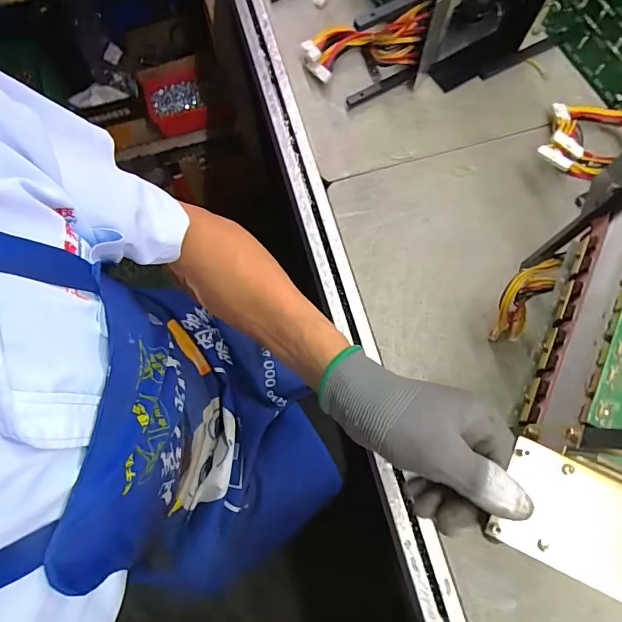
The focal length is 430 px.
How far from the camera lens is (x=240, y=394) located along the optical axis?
1.882 ft

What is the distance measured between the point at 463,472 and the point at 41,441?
0.228 metres

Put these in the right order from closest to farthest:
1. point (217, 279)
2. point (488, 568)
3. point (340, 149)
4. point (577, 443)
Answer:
point (577, 443), point (217, 279), point (488, 568), point (340, 149)

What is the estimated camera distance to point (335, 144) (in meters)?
0.570

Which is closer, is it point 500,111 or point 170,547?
point 170,547

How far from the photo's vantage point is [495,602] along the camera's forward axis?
43.6 cm

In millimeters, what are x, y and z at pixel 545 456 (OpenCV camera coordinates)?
(144, 89, 265)

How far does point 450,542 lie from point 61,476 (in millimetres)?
376

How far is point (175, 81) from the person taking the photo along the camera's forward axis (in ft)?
3.255

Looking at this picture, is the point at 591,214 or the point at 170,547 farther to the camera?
the point at 170,547

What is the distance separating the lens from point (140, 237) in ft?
1.132

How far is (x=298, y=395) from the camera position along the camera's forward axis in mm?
609

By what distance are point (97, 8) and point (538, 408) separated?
1200 mm

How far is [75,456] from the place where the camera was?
0.245 meters

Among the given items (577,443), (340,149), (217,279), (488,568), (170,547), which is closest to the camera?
(577,443)

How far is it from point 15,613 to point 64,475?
0.070 metres

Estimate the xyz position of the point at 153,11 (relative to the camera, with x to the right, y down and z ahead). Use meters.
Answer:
(-0.345, -0.655, 0.947)

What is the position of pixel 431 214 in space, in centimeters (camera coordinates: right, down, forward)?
(15.1, -12.1, 54.5)

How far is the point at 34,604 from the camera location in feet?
0.772

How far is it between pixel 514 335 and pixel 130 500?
42.3 centimetres

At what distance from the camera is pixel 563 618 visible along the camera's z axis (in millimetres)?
436

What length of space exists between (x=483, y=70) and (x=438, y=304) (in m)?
0.348

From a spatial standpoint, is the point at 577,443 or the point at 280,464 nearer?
the point at 577,443
